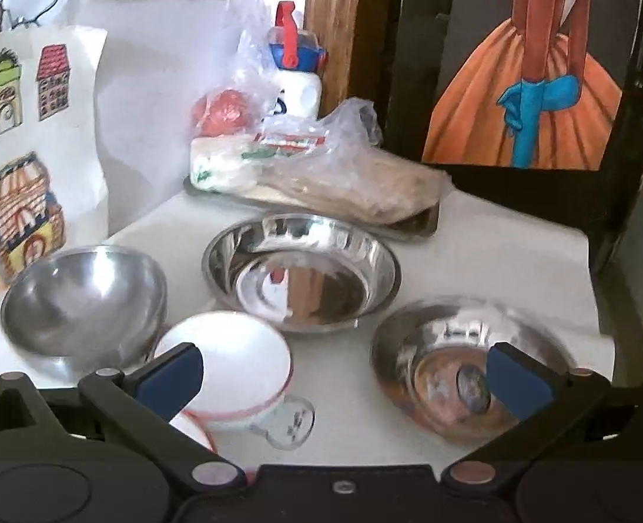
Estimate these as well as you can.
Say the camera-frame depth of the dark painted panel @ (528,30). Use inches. Approximately 30.8 inches.
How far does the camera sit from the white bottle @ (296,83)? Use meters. Somewhere near 0.529 meters.
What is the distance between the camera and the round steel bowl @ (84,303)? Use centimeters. Roughly 29.1 centimeters from the viewpoint.
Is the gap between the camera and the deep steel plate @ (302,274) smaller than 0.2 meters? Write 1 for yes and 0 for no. 0
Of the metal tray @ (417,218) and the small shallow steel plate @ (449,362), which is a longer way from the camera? The metal tray sits farther back.
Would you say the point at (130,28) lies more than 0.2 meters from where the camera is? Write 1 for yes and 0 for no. 1
